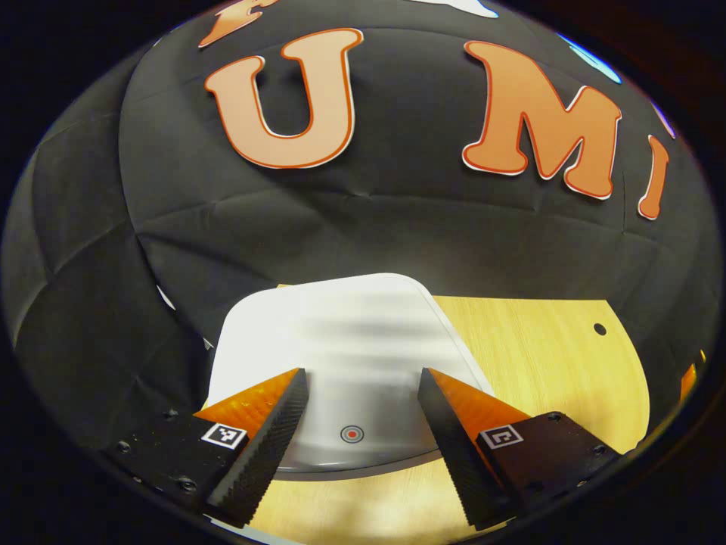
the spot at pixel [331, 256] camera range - 57.4 cm.
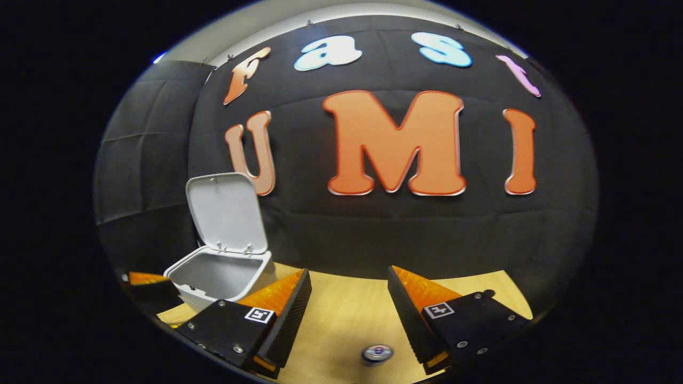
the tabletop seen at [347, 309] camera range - 40.2 cm.
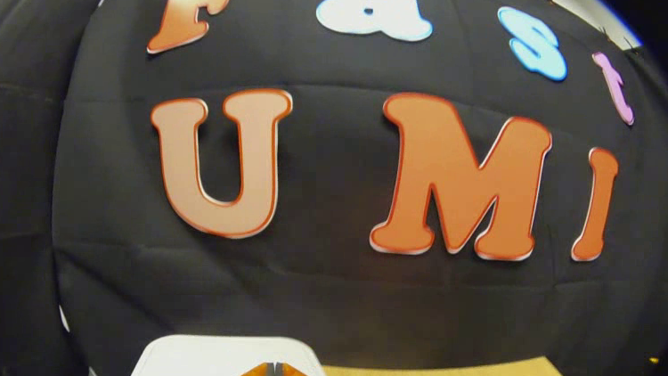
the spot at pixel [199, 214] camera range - 55.7 cm.
